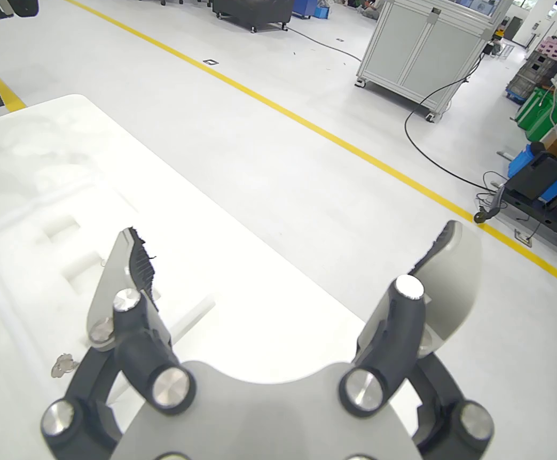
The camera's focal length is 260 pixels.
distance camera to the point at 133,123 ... 1.576 m
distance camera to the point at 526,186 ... 1.605 m
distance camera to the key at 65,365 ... 0.272 m
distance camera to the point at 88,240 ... 0.363 m
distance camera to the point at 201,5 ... 3.806 m
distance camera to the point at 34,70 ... 1.760 m
